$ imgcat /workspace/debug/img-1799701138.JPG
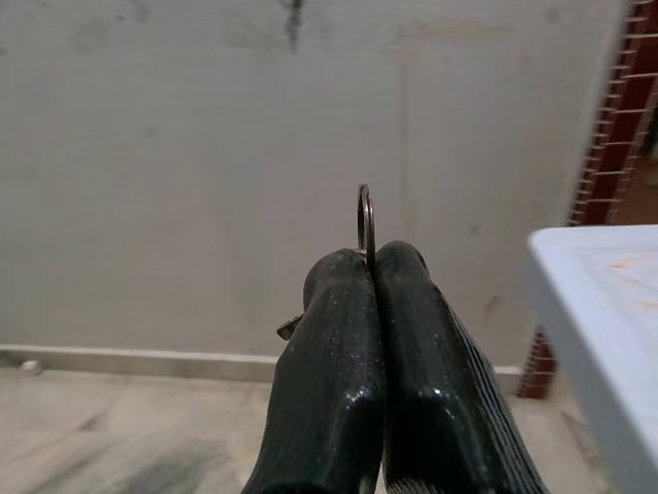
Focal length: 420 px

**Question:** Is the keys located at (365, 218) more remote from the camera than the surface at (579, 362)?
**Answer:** No.

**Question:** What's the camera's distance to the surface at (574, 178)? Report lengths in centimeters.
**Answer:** 74.0 cm.

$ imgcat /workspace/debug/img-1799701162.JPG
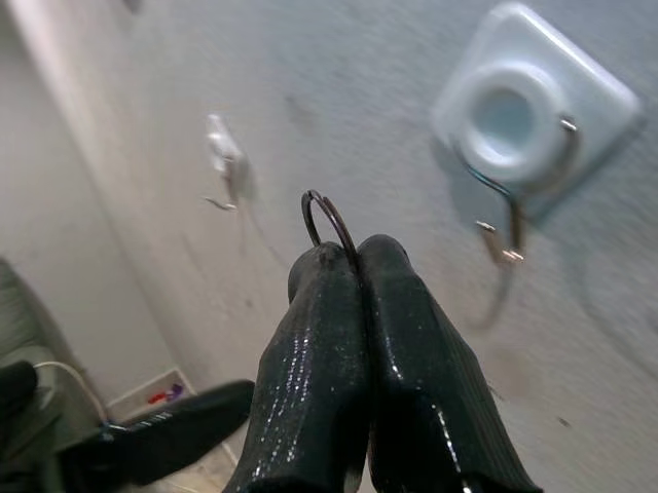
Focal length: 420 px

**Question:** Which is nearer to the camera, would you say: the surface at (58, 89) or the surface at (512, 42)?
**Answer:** The surface at (512, 42).

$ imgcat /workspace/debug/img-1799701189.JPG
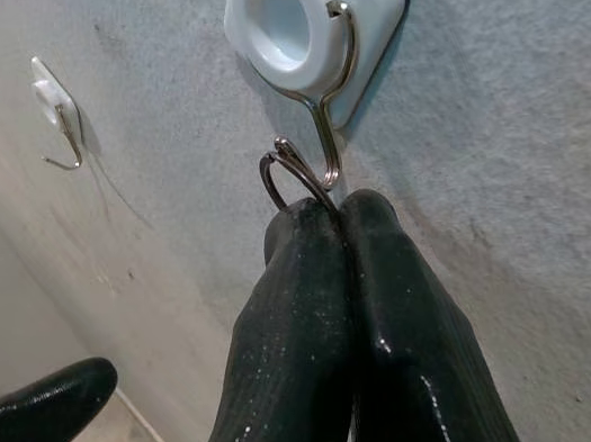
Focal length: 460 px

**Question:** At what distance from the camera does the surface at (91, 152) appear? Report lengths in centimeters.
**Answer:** 27.7 cm.

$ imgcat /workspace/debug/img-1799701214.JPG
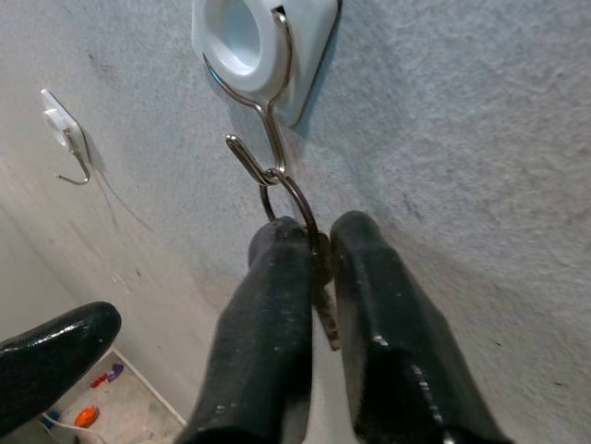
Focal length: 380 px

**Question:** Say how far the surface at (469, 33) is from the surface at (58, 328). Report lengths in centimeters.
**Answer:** 16.4 cm.

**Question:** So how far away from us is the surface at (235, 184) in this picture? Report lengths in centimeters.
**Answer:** 15.5 cm.

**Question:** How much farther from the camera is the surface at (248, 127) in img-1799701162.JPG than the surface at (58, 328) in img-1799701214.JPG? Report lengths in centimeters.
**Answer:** 11.5 cm.

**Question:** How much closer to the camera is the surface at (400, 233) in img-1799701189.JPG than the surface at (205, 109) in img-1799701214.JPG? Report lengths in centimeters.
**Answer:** 4.6 cm.

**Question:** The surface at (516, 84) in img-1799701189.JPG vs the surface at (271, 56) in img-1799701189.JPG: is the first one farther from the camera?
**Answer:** No.

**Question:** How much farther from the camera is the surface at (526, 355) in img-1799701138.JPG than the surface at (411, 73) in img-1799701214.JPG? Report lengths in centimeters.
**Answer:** 84.7 cm.

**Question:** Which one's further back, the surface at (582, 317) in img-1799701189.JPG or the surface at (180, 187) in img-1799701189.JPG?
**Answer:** The surface at (180, 187) in img-1799701189.JPG.

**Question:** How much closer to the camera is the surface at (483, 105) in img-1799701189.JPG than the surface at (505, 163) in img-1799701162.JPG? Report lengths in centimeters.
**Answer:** 2.9 cm.

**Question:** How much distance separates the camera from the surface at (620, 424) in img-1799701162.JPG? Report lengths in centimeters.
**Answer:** 13.0 cm.

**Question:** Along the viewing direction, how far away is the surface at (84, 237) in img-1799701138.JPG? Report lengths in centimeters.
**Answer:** 90.2 cm.

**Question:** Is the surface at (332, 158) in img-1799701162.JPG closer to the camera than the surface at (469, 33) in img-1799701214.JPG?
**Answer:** No.

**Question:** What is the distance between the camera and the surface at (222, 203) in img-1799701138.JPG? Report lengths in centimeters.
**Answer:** 82.6 cm.

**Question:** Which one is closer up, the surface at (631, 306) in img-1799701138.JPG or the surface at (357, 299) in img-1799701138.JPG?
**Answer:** The surface at (357, 299) in img-1799701138.JPG.

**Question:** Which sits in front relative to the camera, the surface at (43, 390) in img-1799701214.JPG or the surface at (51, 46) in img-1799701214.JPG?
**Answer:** The surface at (43, 390) in img-1799701214.JPG.

